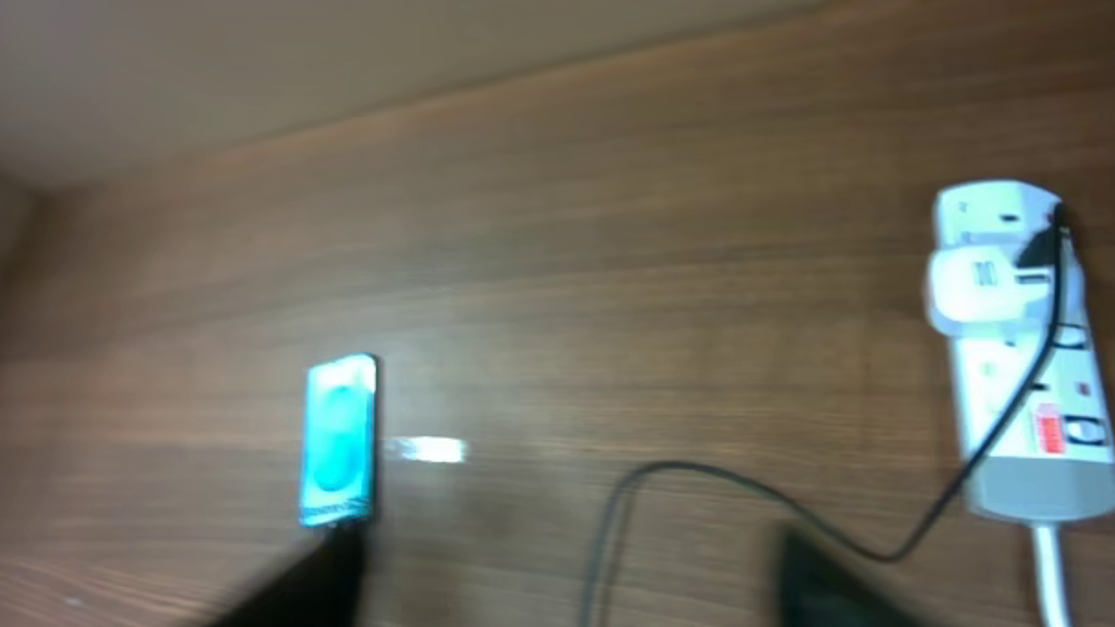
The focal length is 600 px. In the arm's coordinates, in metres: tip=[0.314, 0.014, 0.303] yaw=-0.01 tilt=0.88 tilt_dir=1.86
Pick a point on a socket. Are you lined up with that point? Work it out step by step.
Socket: pixel (1018, 367)
Where the gripper would land if it went straight down: (741, 572)
Error right in the picture ≈ 0.165 m
Error up in the picture ≈ 0.106 m
Picture right, in the arm's axes = (cos(yaw), sin(yaw)) = (cos(-0.01), sin(-0.01)) = (1.000, -0.010)
Picture up, in the arm's axes = (-sin(yaw), cos(yaw)) = (0.010, 1.000)
Move = error right × picture right + error up × picture up = 0.165 × (1.000, -0.010) + 0.106 × (0.010, 1.000) = (0.166, 0.104) m
Target = tip + move = (0.314, 0.014) + (0.166, 0.104) = (0.480, 0.118) m
Distance to move = √(0.166² + 0.104²) = 0.196 m
Lined up (within 0.02 m)? 0.196 ≥ 0.02, so no
